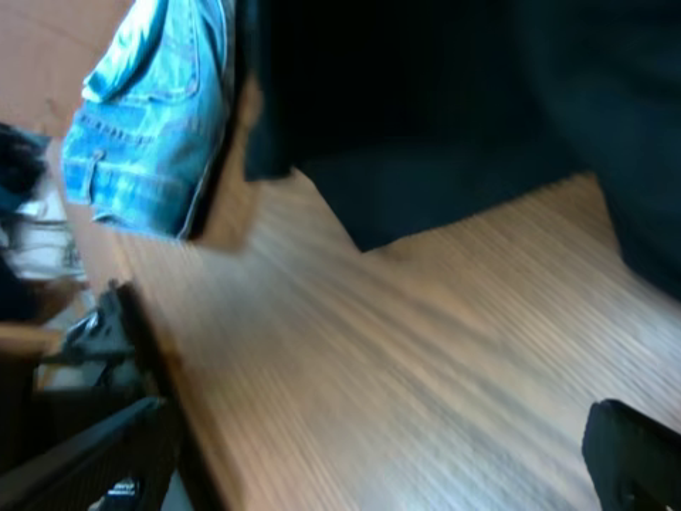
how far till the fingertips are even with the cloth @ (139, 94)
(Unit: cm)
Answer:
About 37.1 centimeters
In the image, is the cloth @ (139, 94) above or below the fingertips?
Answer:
Above
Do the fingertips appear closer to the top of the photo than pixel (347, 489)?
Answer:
Yes
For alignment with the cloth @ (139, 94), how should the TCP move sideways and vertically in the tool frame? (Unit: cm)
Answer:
Left by 22.5 centimeters and up by 3.0 centimeters
